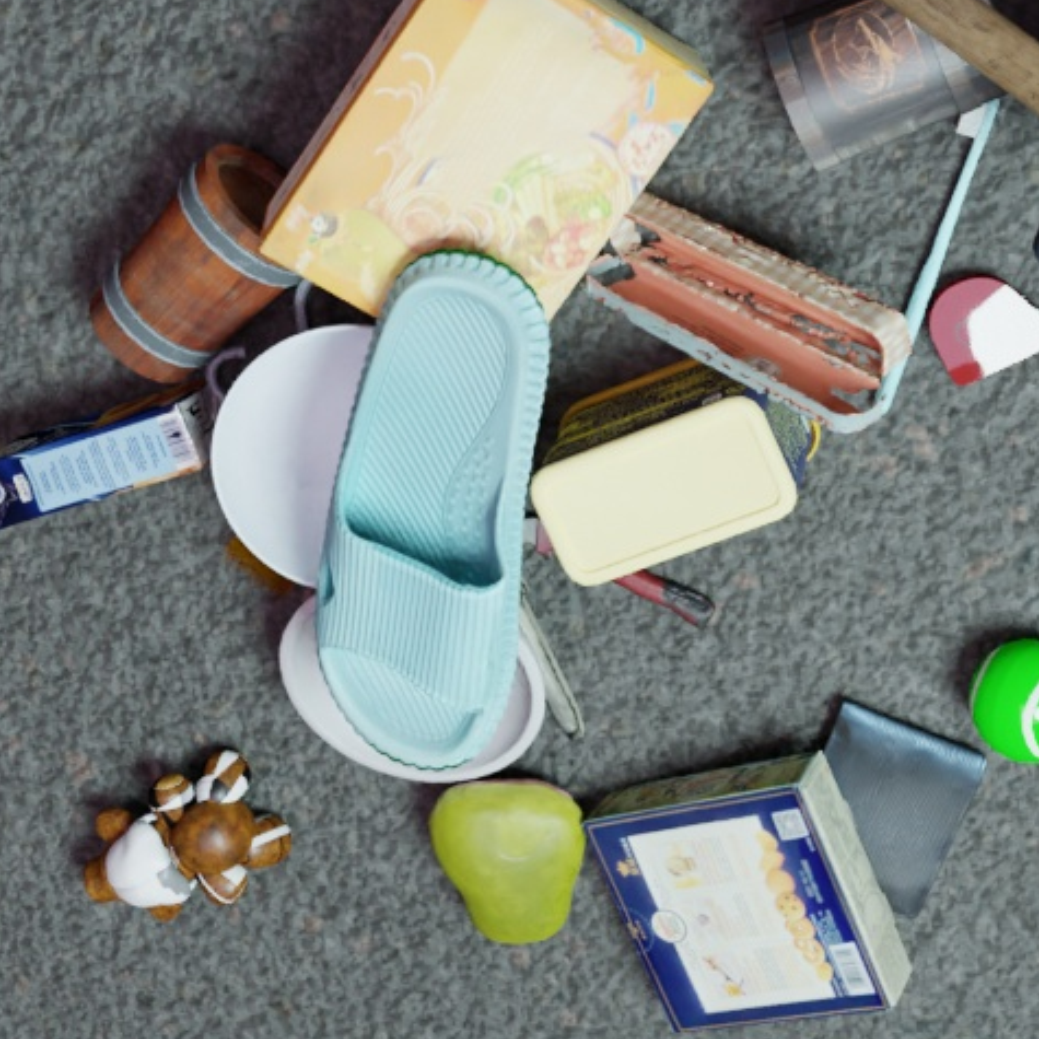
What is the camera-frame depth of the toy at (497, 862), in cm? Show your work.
Opposite edges: (506, 778), (506, 944)
Actual size across the line of sight ≈ 9.5 cm
Size in the image = 944 − 778 = 166 px
Focal length ≈ 2010 px
Distance = focal length × actual size / size in the image = 2010 × 9.5 / 166 = 115.0 cm
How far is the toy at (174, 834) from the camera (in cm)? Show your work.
Opposite edges: (82, 879), (250, 784)
Actual size across the line of sight ≈ 11.3 cm
Size in the image = √((250 − 82)² + (879 − 784)²) = 193 px
Distance = focal length × actual size / size in the image = 2010 × 11.3 / 193 = 117.7 cm
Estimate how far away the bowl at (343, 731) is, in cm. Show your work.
Opposite edges: (279, 671), (545, 716)
Actual size across the line of sight ≈ 15.1 cm
Size in the image = √((545 − 279)² + (716 − 671)²) = 270 px
Distance = focal length × actual size / size in the image = 2010 × 15.1 / 270 = 112.4 cm
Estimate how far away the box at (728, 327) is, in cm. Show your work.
Opposite edges: (612, 237), (892, 379)
Actual size across the line of sight ≈ 15.8 cm
Size in the image = √((892 − 612)² + (379 − 237)²) = 314 px
Distance = focal length × actual size / size in the image = 2010 × 15.8 / 314 = 101.1 cm
